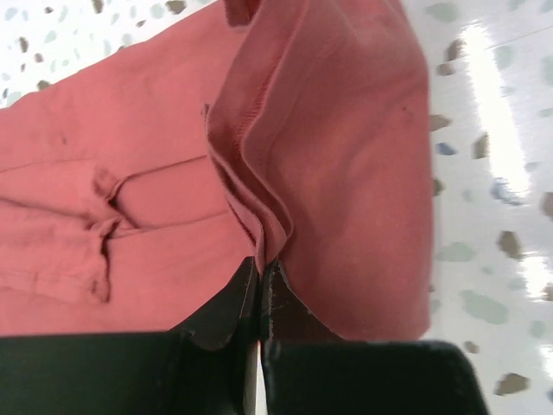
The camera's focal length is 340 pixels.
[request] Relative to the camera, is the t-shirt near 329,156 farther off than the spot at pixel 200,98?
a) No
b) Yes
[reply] a) No
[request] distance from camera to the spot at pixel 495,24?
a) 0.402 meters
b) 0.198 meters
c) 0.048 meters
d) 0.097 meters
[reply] b) 0.198 meters
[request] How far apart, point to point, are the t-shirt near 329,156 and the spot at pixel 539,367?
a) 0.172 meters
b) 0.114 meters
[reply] a) 0.172 meters
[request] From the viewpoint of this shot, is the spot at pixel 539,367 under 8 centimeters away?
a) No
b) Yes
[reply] a) No
